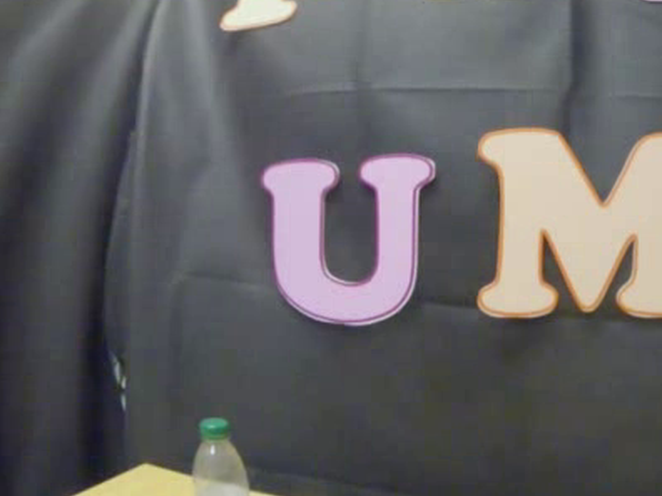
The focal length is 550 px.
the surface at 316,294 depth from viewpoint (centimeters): 92.1
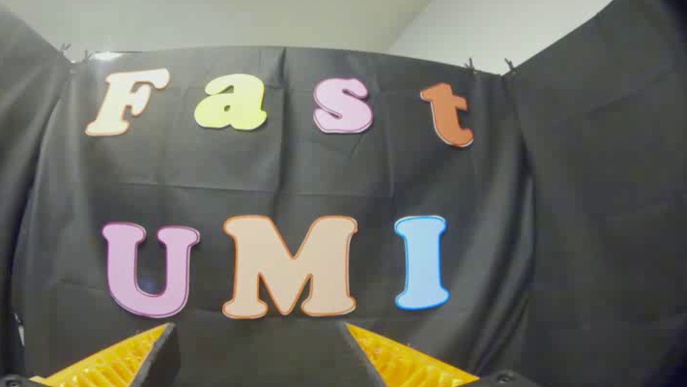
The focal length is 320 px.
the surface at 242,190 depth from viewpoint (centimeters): 86.6
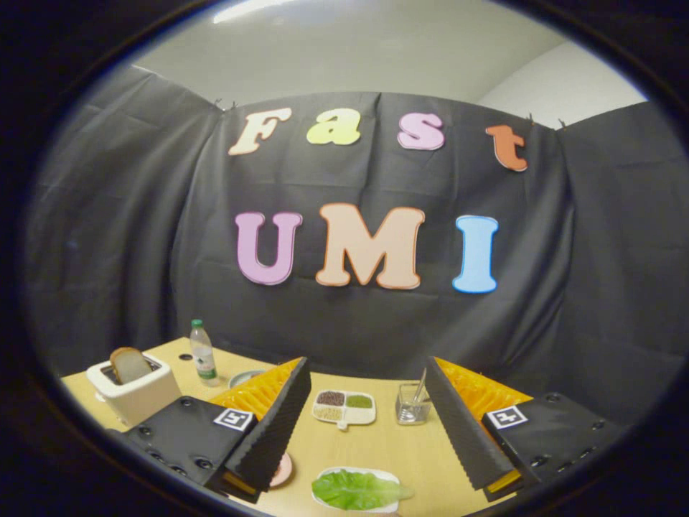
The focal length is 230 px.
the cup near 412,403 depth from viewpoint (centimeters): 44.4
